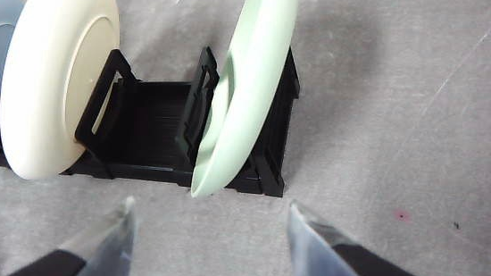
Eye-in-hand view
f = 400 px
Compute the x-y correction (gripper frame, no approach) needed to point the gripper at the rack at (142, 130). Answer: The gripper should go 7.5 centimeters to the left and 8.1 centimeters down.
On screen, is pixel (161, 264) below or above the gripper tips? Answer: Pixel (161, 264) appears below the gripper tips in the picture.
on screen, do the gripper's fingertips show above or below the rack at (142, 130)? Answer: In the 2D image, the gripper's fingertips are below the rack at (142, 130).
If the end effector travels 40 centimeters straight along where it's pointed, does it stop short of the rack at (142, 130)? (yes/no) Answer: No.
